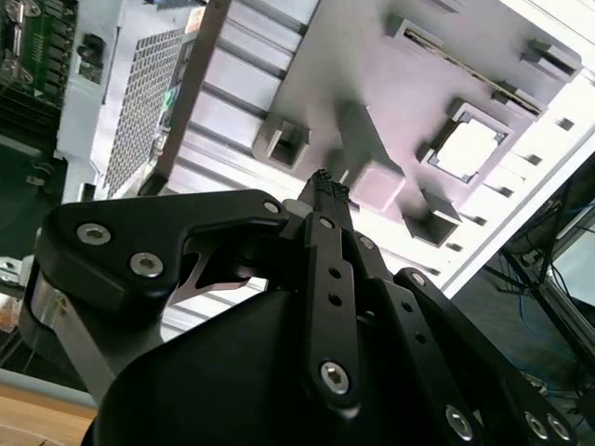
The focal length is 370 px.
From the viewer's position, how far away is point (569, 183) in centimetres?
120.1

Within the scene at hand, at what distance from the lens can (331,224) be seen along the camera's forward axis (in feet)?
0.41

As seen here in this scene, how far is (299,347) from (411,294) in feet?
0.15

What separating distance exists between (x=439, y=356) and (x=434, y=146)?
30.0 centimetres

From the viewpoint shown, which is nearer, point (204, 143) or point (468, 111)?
point (468, 111)

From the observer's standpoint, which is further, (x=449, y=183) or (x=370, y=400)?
(x=449, y=183)

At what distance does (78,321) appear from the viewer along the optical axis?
0.226 feet

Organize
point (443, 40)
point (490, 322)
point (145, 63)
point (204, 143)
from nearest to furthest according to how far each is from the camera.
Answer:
point (145, 63), point (443, 40), point (204, 143), point (490, 322)

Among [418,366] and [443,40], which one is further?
[443,40]

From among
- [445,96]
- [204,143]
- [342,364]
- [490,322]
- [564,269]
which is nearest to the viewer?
[342,364]

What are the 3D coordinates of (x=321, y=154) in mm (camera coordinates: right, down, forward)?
(24, -64, 356)

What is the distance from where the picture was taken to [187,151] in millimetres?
363

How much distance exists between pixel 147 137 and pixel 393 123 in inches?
8.33

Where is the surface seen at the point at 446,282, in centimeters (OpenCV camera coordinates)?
(18.2, 7.5, 44.5)

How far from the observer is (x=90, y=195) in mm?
214

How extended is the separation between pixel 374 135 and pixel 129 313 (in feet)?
0.72

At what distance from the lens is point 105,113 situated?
177 millimetres

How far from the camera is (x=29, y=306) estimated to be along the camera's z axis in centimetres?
8.2

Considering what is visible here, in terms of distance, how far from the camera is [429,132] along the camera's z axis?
0.34m

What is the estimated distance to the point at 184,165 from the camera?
1.220ft

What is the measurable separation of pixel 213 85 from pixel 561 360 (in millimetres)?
2103

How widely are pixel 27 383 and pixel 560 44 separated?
3.844 ft

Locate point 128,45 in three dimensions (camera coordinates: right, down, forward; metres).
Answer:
(-0.078, -0.081, 0.170)
